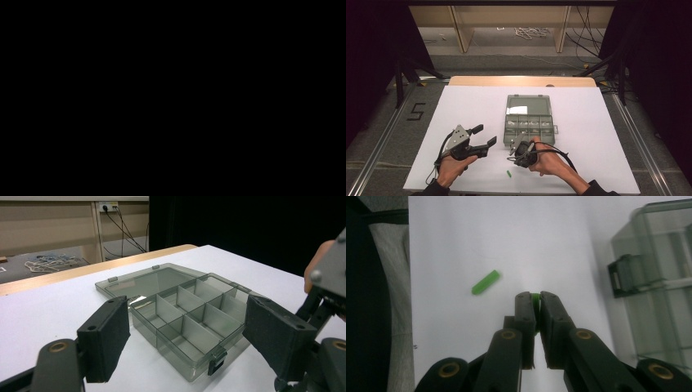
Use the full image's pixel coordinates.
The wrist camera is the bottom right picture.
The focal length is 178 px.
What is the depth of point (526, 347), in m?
0.074
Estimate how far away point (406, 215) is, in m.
0.277
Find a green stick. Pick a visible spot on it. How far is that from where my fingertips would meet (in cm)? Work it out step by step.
Where the fingertips would meet: at (532, 307), depth ≈ 11.2 cm
Green stick: at (485, 282), depth ≈ 13.8 cm
Ahead = object depth − fingertip depth = 13.8 − 11.2 = 2.6 cm
Right of the fingertips ≈ -3.5 cm
Down from the fingertips ≈ -1.8 cm
Total distance = √(ahead² + right² + down²) = √(2.6² + (-3.5)² + (-1.8)²) = 4.7 cm
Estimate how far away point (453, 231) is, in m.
0.148
